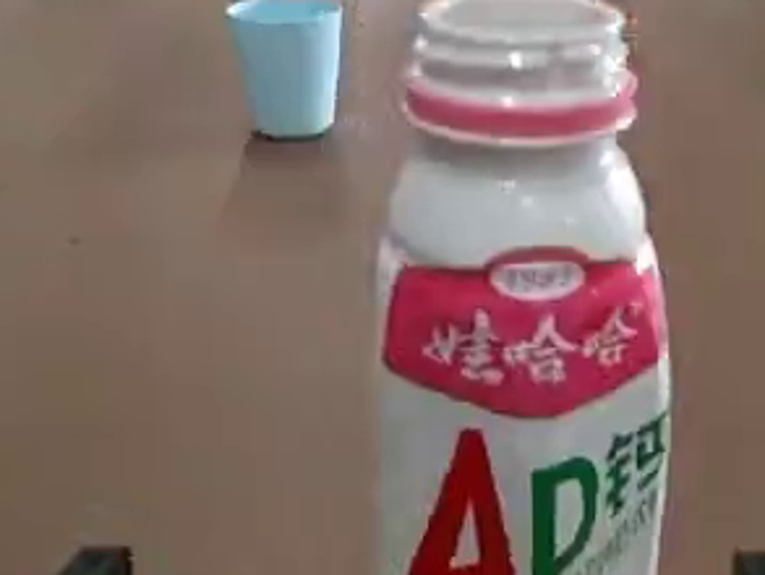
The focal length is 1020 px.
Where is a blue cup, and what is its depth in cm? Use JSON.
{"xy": [285, 32], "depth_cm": 64.9}
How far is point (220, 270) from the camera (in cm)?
50.9
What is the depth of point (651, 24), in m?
1.00
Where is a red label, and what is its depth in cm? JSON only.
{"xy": [539, 333], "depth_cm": 16.8}
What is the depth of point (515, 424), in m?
0.17
